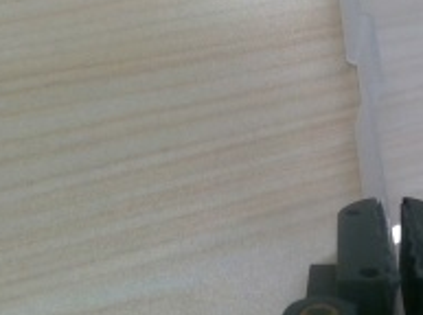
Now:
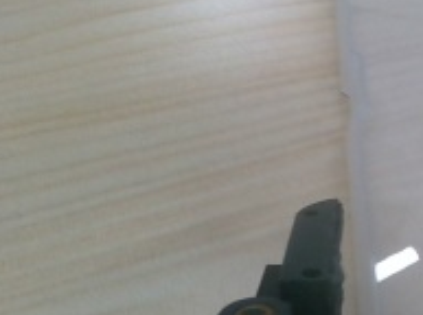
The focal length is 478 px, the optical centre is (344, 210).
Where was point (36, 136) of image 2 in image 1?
[50, 90]
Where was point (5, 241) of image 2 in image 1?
[13, 213]
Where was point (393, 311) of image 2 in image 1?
out of view
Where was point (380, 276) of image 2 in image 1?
out of view
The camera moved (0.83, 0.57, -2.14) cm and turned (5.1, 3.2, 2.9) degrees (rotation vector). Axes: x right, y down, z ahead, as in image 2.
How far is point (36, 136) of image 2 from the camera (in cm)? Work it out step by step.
Same point in image 1: (50, 90)
Lens distortion: small
Corrected for the turn = (50, 90) rotated by (-5.1, -3.2, -2.9) degrees = (13, 147)
Parallax in x = 13 − 36 = -23 px
Pixels from centre = 13 − 344 = -331 px
Depth = (focal length × move right − pixels from centre × move ahead) ÷ parallax = (478 × 0.83 − (-331) × (-2.14)) ÷ (-23) = (396.74 − 708.34) ÷ (-23) = -311.6 ÷ (-23) = 13.5 cm
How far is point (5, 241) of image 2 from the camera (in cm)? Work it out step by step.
Same point in image 1: (13, 213)
Lens distortion: small
Corrected for the turn = (13, 213) rotated by (-5.1, -3.2, -2.9) degrees = (-29, 275)
Parallax in x = -29 − 5 = -34 px
Pixels from centre = -29 − 344 = -373 px
Depth = (focal length × move right − pixels from centre × move ahead) ÷ parallax = (478 × 0.83 − (-373) × (-2.14)) ÷ (-34) = (396.74 − 798.22) ÷ (-34) = -401.48 ÷ (-34) = 11.8 cm
